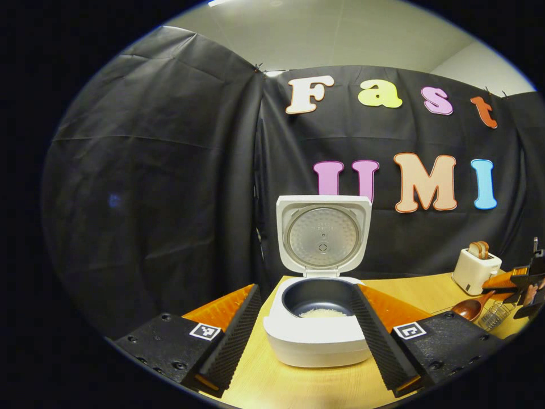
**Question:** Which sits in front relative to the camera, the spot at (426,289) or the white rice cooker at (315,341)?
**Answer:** The white rice cooker at (315,341)

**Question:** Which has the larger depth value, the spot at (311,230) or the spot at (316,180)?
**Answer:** The spot at (316,180)

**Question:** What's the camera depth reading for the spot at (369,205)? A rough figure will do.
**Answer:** ~0.37 m

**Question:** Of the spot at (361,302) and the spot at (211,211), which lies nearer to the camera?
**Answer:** The spot at (361,302)

